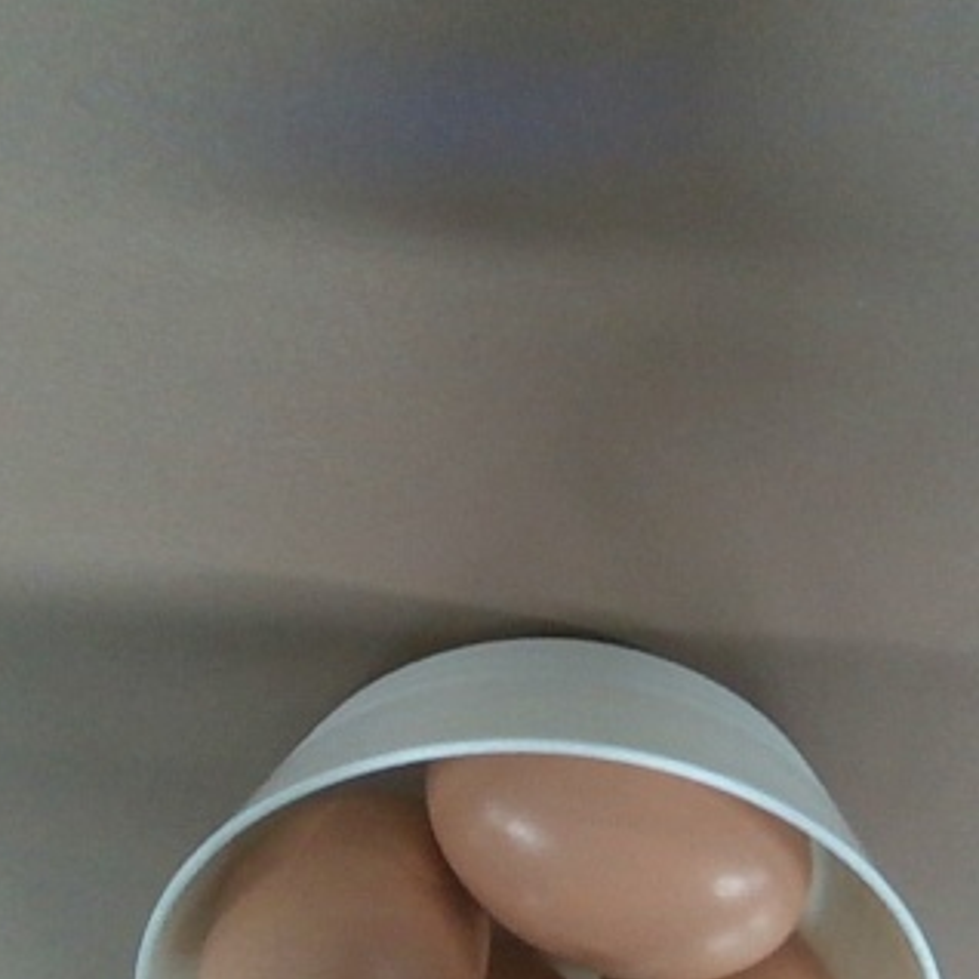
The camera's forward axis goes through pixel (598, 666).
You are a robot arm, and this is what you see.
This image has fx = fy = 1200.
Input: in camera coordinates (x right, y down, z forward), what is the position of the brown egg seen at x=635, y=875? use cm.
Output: [0.5, 2.8, 15.9]
